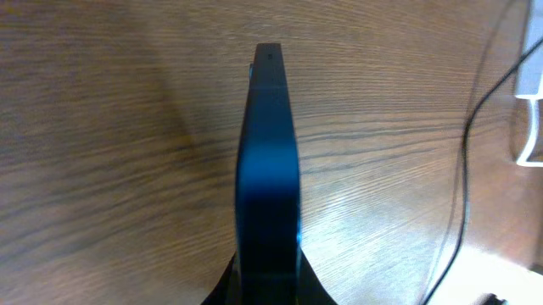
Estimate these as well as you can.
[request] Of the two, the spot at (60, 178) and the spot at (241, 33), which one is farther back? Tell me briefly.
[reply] The spot at (241, 33) is the farther one.
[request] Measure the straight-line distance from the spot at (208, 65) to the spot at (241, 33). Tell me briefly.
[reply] It's about 0.9 inches.
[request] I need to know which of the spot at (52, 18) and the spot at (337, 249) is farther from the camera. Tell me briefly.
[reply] I think the spot at (337, 249).
